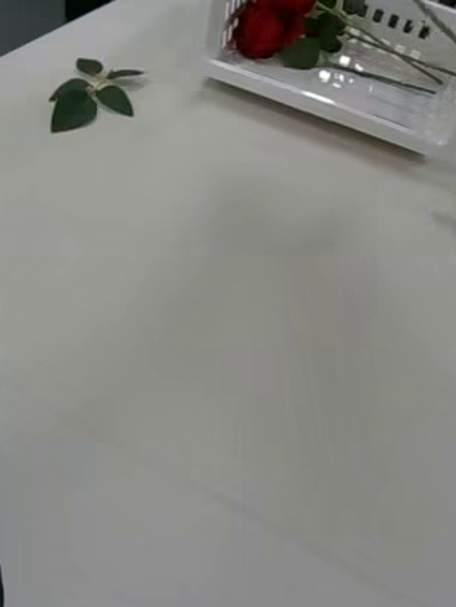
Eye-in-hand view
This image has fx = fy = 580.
Question: Given 52 in, is the point at (109,151) nearer the camera than that?
Answer: yes

Question: I want the one farther from the camera, the point at (66,31) or the point at (125,359).
Answer: point at (66,31)

Question: Tell me how far it is between the point at (144,519) and the point at (109,151). Measure in inches. Leave out the unit.
Answer: 15.3

Question: depth from camera for the point at (112,368)
Measure in inches. Leave out the unit.
Answer: 17.7

Question: Say the depth of the point at (144,519). Measure in inches. Leave out the unit.
Answer: 15.1

